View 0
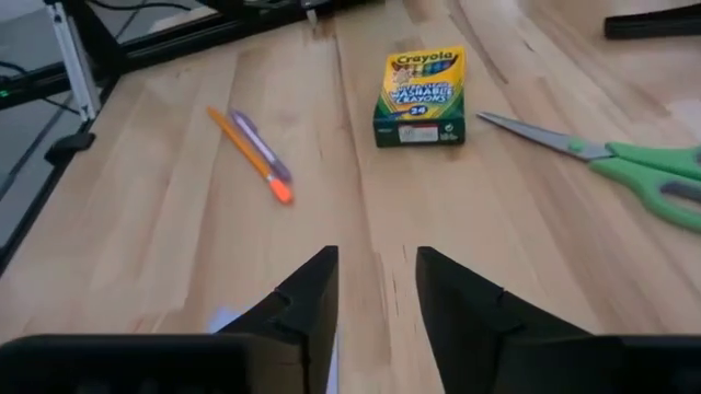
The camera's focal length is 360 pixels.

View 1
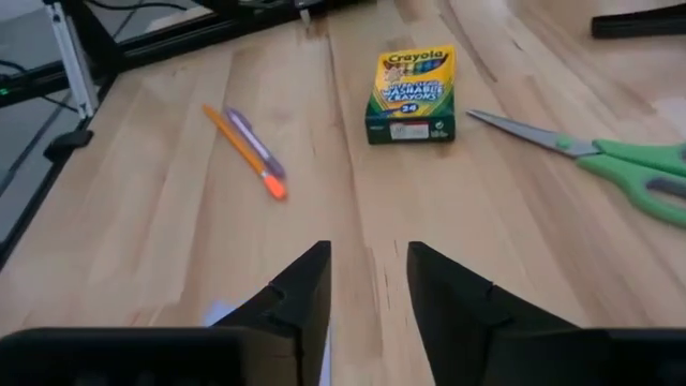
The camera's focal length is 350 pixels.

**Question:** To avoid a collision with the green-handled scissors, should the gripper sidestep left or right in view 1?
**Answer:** left

